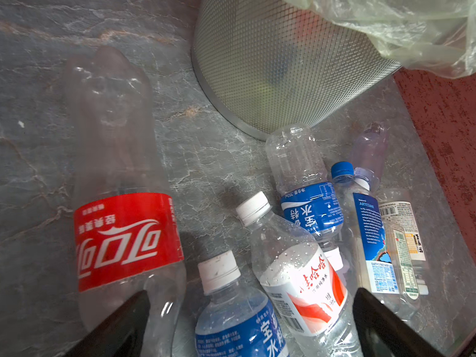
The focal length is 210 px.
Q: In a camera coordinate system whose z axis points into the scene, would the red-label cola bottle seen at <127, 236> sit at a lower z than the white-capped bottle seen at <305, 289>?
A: Yes
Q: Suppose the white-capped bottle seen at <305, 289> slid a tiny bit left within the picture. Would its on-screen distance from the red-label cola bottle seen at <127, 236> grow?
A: No
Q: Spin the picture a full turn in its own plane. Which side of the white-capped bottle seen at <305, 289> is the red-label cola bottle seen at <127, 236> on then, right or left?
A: Left
